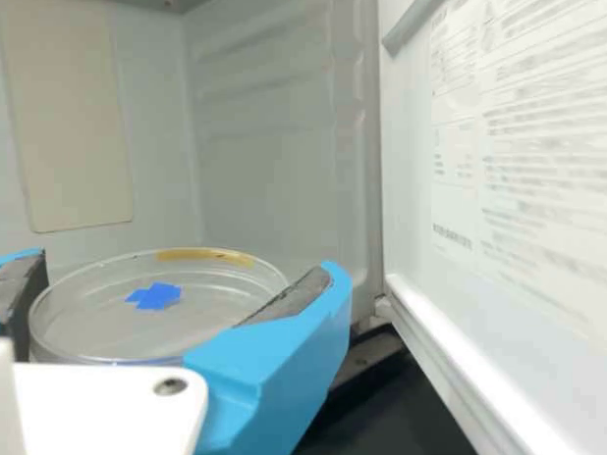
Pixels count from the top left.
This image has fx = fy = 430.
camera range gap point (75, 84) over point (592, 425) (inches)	13
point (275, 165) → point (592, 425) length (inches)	14
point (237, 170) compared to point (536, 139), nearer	point (536, 139)
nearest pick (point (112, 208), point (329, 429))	point (329, 429)
